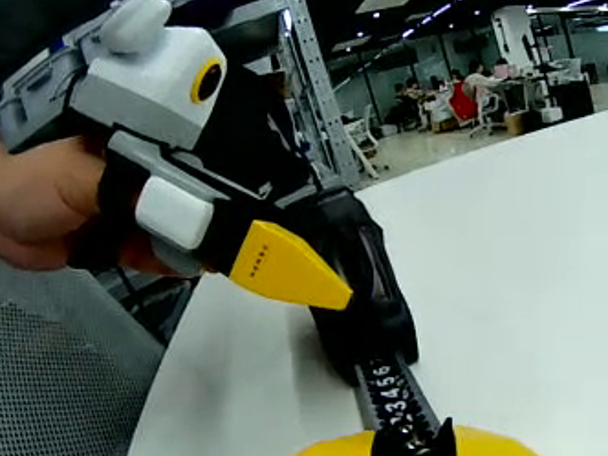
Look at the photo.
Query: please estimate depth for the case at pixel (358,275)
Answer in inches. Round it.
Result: It's roughly 7 inches from the lens.
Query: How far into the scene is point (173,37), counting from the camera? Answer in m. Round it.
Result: 0.18 metres or so.
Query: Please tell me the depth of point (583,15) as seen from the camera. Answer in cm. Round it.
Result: It's roughly 426 centimetres from the lens.
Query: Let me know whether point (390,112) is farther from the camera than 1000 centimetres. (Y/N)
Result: N
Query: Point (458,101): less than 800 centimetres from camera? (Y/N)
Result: Y
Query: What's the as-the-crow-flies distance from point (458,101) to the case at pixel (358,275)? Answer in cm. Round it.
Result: It's about 539 centimetres.
